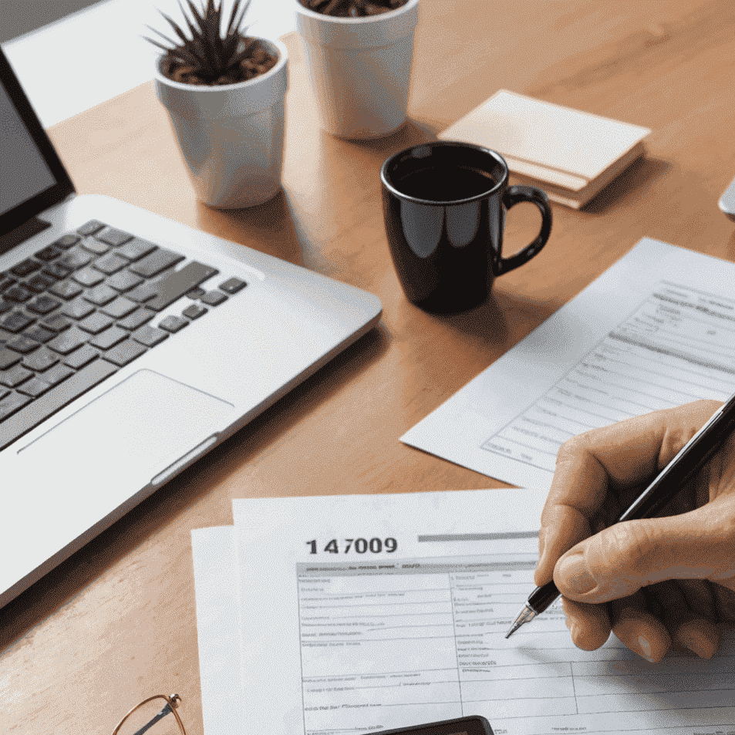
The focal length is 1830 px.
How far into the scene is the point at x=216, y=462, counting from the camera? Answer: Depth: 77.3cm.
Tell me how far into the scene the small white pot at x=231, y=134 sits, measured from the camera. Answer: Its depth is about 87.2cm.
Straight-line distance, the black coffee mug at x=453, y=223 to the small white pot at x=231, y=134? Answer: I'd say 13.4cm.
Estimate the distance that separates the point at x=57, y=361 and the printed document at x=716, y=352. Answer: It's about 29.3cm.
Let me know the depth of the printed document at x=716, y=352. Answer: The camera is 84.4cm from the printed document at x=716, y=352.
